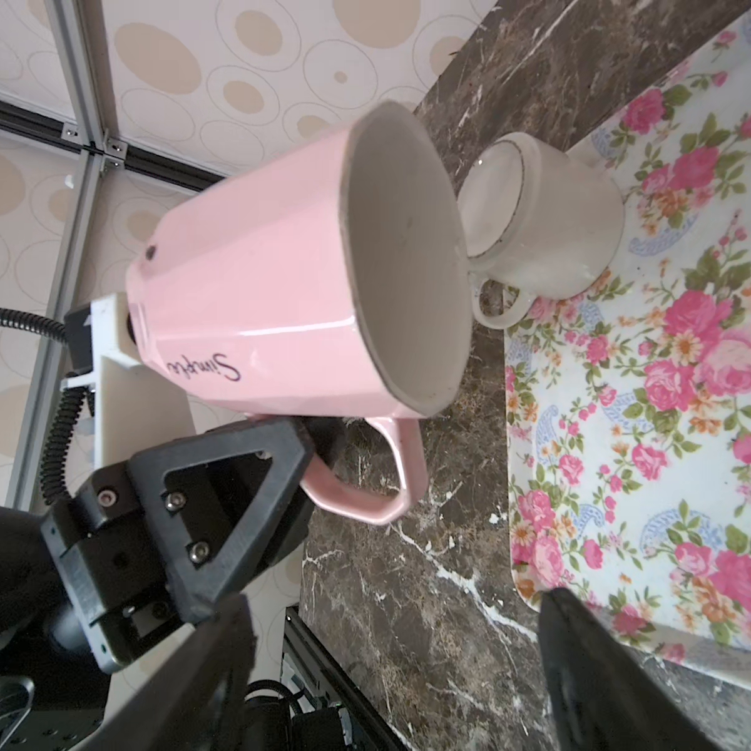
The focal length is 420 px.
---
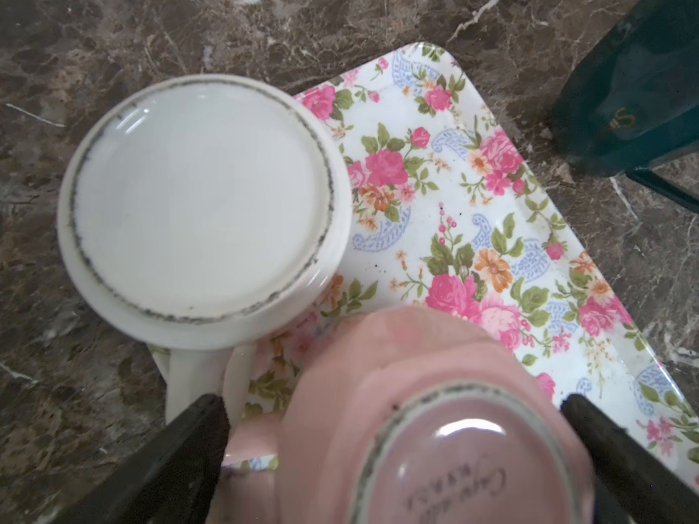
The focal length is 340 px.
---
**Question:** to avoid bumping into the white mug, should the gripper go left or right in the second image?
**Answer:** right

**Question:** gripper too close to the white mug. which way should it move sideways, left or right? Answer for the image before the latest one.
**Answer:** left

